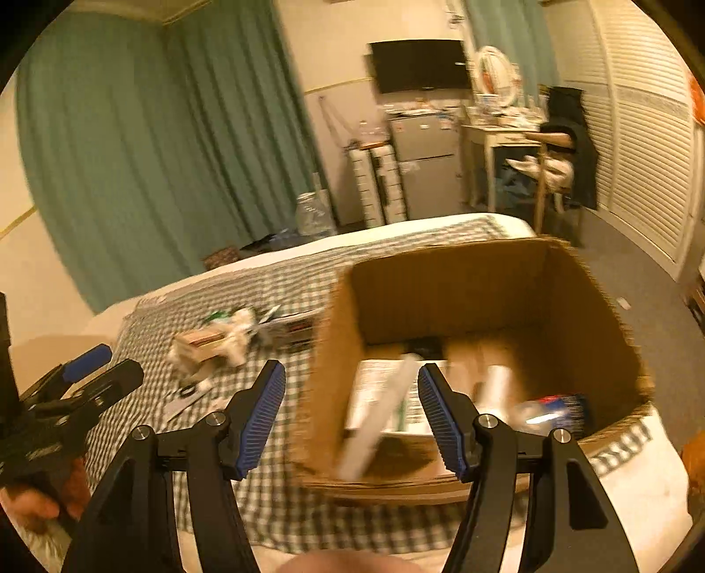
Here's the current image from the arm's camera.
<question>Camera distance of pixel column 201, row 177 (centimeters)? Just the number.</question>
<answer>179.0</answer>
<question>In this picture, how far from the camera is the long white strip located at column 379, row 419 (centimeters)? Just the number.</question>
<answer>21.0</answer>
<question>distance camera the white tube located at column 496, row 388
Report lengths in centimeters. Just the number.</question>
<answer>25.6</answer>
